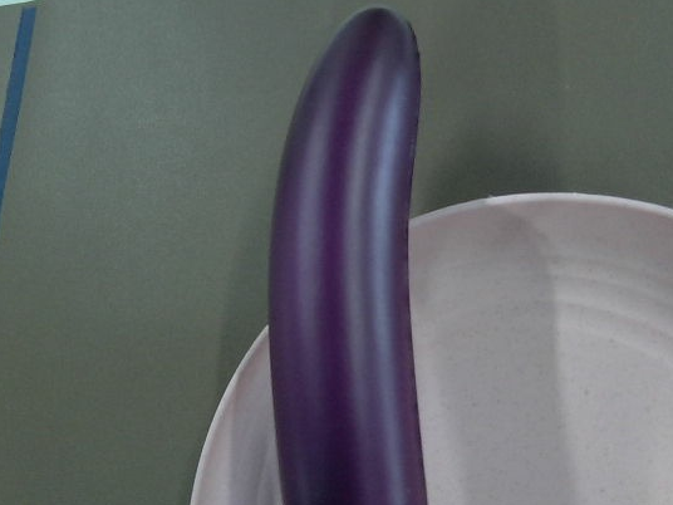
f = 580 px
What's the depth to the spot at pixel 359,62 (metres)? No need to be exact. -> Estimated at 0.15 metres.
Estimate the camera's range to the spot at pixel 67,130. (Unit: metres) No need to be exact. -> It's 0.29 metres away.
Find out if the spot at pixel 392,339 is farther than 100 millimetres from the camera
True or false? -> true
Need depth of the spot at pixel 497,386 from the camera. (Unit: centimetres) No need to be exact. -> Its depth is about 21 centimetres.
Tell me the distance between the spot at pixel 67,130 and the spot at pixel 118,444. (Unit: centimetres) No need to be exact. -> It's about 16 centimetres.
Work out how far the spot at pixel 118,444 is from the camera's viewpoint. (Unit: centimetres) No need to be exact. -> I'd estimate 25 centimetres.
